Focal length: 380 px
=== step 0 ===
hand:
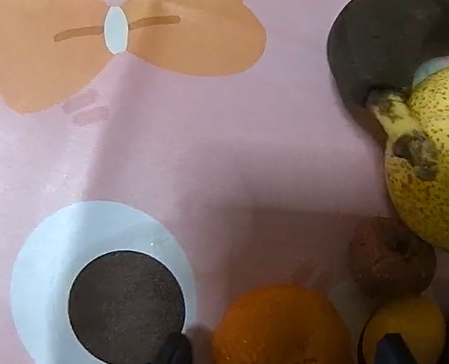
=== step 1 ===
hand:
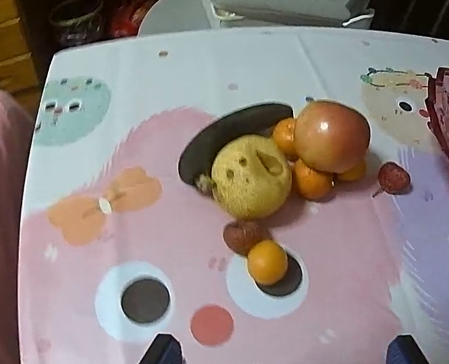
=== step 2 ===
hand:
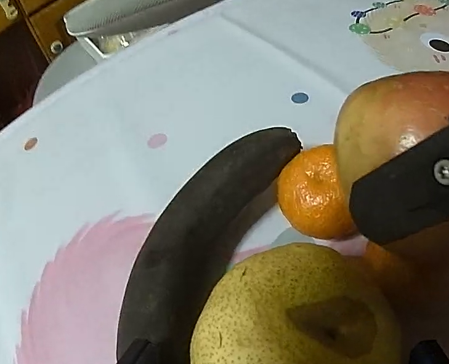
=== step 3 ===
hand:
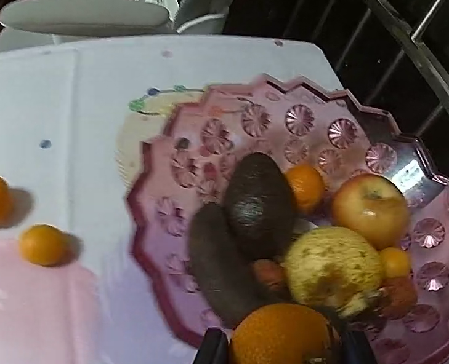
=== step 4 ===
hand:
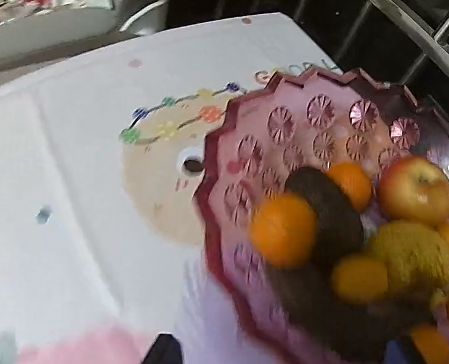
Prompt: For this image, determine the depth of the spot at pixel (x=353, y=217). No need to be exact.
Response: about 25 cm

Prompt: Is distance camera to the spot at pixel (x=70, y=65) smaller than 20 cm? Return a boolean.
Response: false

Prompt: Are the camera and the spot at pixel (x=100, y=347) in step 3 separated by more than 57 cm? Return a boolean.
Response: false

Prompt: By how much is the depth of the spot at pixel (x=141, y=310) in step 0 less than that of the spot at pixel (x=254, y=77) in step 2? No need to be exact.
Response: 13 cm

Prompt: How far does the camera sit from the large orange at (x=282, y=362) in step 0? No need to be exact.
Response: about 9 cm

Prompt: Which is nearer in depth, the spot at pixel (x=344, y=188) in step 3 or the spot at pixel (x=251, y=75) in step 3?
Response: the spot at pixel (x=344, y=188) in step 3

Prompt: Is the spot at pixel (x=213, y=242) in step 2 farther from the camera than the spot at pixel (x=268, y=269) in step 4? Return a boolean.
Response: false

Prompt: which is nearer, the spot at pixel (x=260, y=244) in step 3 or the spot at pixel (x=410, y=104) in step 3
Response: the spot at pixel (x=260, y=244) in step 3

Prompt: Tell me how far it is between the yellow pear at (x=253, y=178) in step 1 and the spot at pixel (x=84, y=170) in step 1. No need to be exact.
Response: about 18 cm

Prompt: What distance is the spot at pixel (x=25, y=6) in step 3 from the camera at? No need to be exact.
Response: about 42 cm

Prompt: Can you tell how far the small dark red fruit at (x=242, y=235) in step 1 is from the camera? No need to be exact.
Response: about 30 cm

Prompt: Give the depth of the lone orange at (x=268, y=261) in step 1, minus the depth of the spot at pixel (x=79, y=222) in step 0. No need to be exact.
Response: 16 cm

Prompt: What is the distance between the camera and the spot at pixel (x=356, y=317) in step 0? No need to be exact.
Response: about 14 cm

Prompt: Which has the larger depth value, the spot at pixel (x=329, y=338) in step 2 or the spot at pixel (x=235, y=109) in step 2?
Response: the spot at pixel (x=235, y=109) in step 2

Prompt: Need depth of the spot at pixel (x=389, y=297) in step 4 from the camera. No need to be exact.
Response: about 23 cm

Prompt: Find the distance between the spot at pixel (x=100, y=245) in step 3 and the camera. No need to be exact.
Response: about 29 cm

